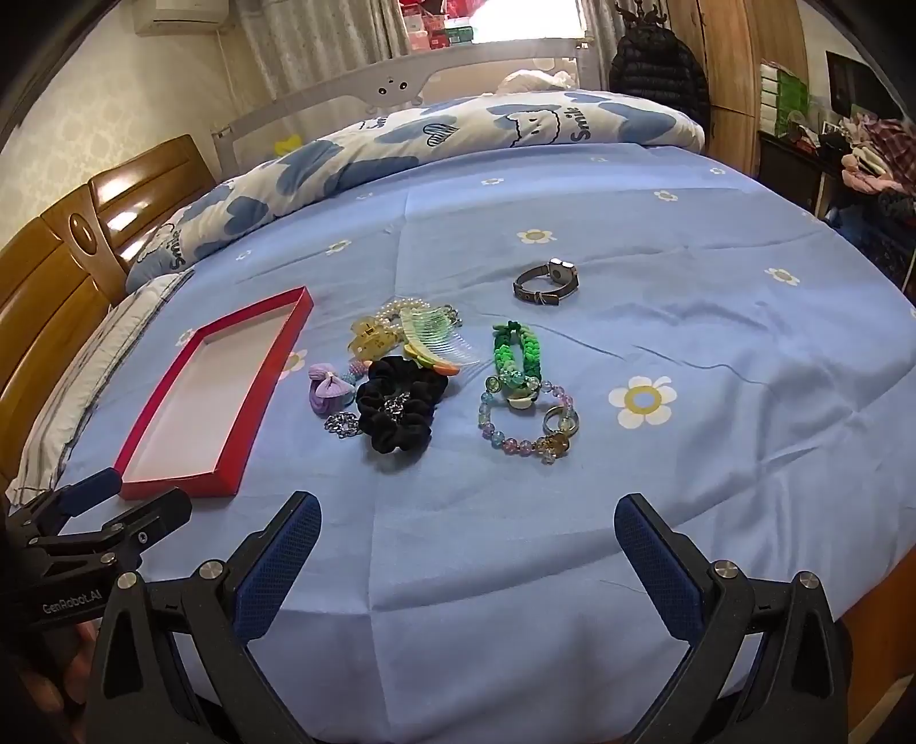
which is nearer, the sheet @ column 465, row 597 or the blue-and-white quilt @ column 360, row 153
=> sheet
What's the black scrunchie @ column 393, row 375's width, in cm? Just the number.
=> 5.6
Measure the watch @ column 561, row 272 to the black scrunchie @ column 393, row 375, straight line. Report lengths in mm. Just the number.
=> 205
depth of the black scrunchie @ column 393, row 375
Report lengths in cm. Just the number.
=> 25.2
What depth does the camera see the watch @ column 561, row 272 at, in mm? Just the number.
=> 337
